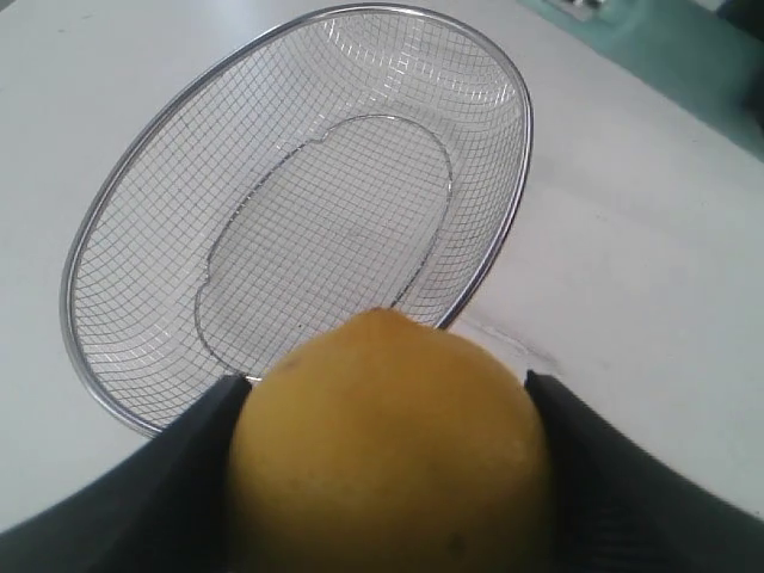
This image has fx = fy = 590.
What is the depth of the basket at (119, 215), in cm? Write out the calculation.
Physical span ≈ 26.7 cm
Opposite edges: (63, 286), (532, 112)
Span in pixels = √((532 - 63)² + (286 - 112)²) = 500 px
Depth = focal length · physical span / span in pixels = 590 · 26.7 / 500 = 31.5 cm
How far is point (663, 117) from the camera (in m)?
0.42
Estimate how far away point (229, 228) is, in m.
0.38
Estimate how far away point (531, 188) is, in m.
0.40
